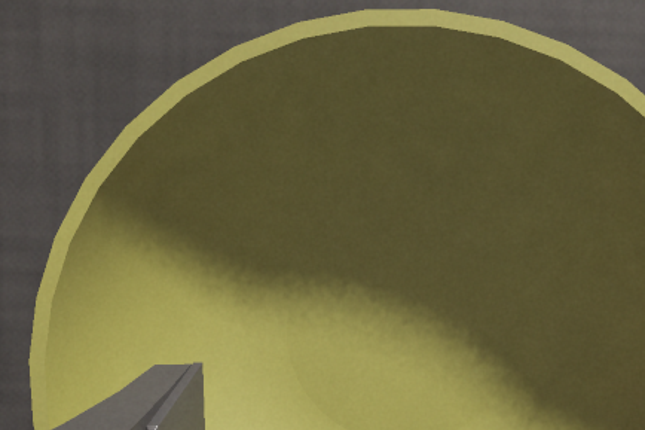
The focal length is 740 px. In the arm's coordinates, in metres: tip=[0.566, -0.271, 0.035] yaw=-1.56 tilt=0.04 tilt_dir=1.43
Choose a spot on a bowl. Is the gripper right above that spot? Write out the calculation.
Bowl: pixel (403, 258)
Where the gripper would land: (422, 312)
Gap right in the image ≈ -0.004 m
Gap up in the image ≈ 0.014 m
Image right, in the arm's axes = (cos(yaw), sin(yaw)) = (cos(-1.56), sin(-1.56)) = (0.011, -1.000)
Image up, in the arm's axes = (-sin(yaw), cos(yaw)) = (1.000, 0.011)
Move = gap right · image right + gap up · image up = -0.004 · (0.011, -1.000) + 0.014 · (1.000, 0.011) = (0.014, 0.004) m
New position = tip + move = (0.566, -0.271) + (0.014, 0.004) = (0.580, -0.267) m
Distance to move = √(0.014² + 0.004²) = 0.015 m
Lined up (within 0.02 m)? 0.015 < 0.02, so yes
